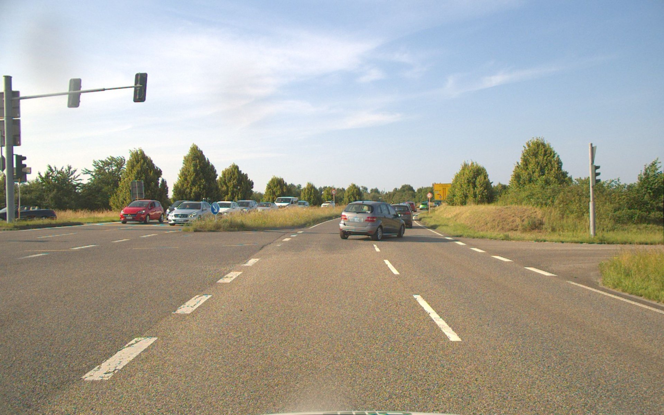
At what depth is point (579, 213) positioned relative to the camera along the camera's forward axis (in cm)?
2909

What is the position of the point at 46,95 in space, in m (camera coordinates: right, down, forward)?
(-14.64, -5.19, 28.14)

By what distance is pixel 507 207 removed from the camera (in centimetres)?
3319

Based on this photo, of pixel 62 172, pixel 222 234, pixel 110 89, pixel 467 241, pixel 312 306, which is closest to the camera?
pixel 312 306

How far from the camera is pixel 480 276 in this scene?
12.0 meters

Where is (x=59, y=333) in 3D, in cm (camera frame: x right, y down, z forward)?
(-317, 141, 638)

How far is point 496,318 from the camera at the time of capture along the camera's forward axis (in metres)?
7.67

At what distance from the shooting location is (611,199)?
30.1 metres

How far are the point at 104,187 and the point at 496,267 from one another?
73.1 m

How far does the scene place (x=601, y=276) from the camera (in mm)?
12420

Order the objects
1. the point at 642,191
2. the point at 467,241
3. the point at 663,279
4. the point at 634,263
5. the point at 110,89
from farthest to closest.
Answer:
the point at 642,191, the point at 110,89, the point at 467,241, the point at 634,263, the point at 663,279

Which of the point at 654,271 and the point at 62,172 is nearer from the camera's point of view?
the point at 654,271

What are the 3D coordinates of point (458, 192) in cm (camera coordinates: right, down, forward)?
(1341, -123, 6212)

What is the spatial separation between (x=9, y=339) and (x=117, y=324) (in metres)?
1.17

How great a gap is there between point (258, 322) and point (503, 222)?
26377 mm

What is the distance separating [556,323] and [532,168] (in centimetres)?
3980

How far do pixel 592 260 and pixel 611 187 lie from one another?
17566 millimetres

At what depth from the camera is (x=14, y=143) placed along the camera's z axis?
28.6m

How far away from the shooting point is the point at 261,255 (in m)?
16.2

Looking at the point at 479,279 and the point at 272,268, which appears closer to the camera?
the point at 479,279

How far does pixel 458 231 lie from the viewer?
94.4ft

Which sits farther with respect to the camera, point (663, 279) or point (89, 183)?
point (89, 183)

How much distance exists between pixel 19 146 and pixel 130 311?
25.1 m
